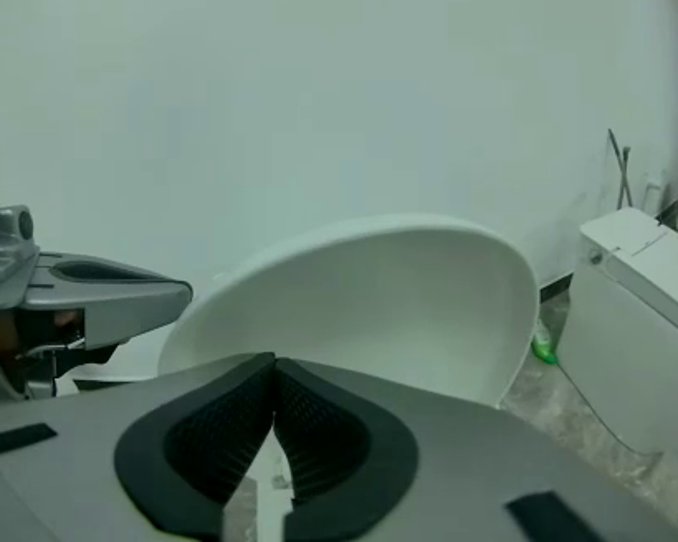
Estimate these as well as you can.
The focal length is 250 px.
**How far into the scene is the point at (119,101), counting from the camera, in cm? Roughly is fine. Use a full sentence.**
From where the picture was taken, the point at (119,101) is about 32 centimeters away.

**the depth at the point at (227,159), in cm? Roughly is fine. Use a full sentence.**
Along the camera's viewing axis, the point at (227,159) is 42 centimeters out.

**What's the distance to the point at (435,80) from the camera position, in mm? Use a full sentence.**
The point at (435,80) sits 468 millimeters from the camera.

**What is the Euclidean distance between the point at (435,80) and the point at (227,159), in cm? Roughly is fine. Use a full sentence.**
The actual distance between the point at (435,80) and the point at (227,159) is close to 49 centimeters.

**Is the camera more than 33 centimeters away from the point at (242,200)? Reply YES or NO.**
YES

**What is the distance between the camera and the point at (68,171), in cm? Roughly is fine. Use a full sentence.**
The z-distance from the camera to the point at (68,171) is 33 centimeters.

